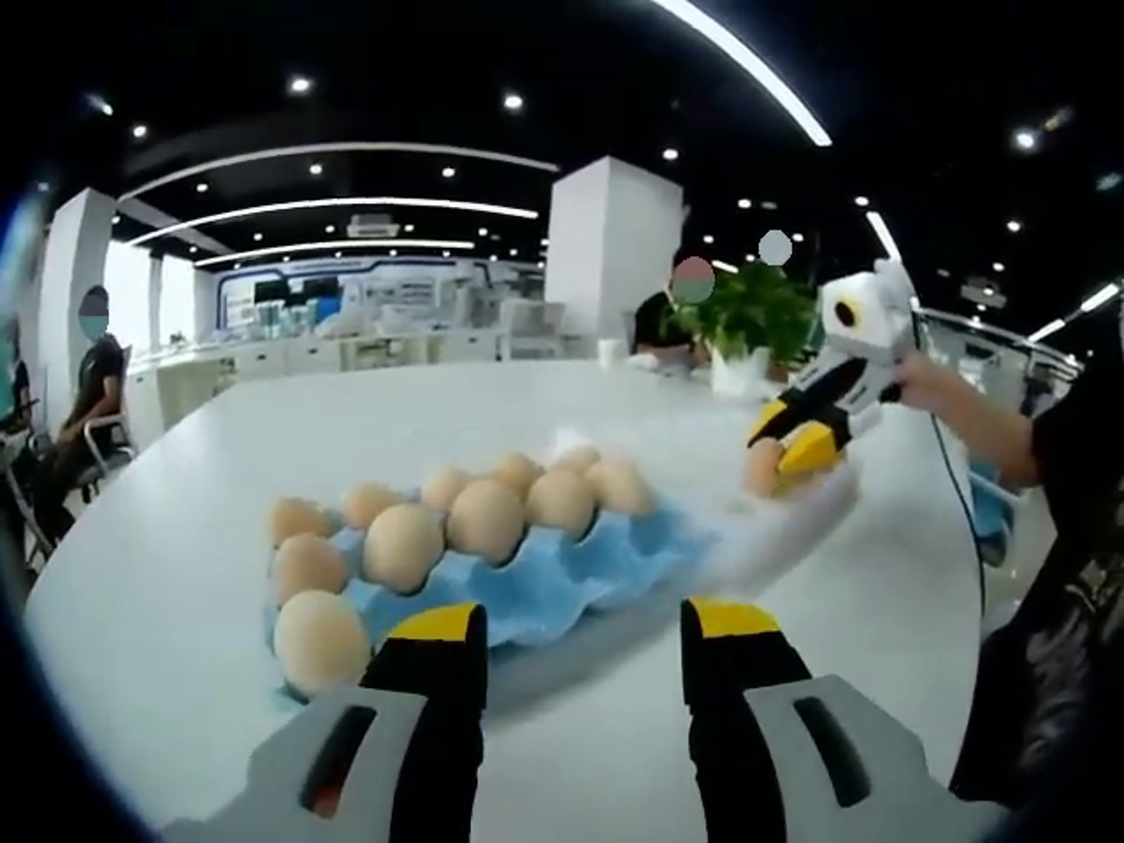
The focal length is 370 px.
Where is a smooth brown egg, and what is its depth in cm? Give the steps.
Location: (485, 522)
Endpoints: (454, 504), (520, 537)
Apparent size = √((520 - 454)² + (537 - 504)²) = 74 px
Real size ≈ 3.8 cm
Distance from the camera = focal length · real size / apparent size = 370 · 3.8 / 74 = 19.0 cm
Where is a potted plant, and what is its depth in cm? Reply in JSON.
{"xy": [756, 324], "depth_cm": 71.6}
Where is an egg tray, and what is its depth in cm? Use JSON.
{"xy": [559, 578], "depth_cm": 16.9}
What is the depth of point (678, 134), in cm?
261.2
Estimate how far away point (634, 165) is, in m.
3.091
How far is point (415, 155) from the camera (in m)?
3.073
